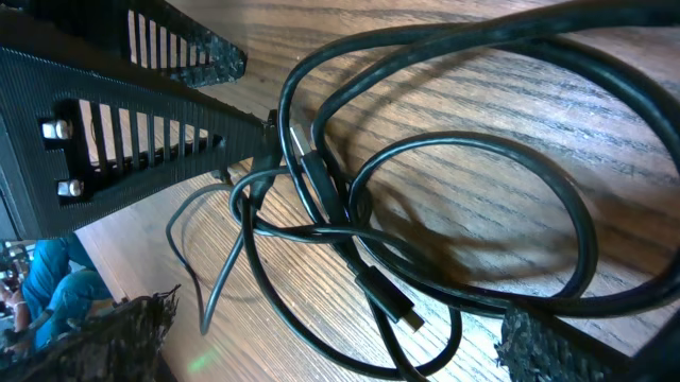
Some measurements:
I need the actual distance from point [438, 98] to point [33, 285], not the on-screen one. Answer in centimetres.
220.3 centimetres
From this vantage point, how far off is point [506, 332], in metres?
0.094 metres
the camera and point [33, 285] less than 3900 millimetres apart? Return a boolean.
true
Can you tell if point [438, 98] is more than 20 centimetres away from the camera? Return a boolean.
false
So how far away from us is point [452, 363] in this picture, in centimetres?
14.5 centimetres
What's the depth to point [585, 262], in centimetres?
9.9 centimetres
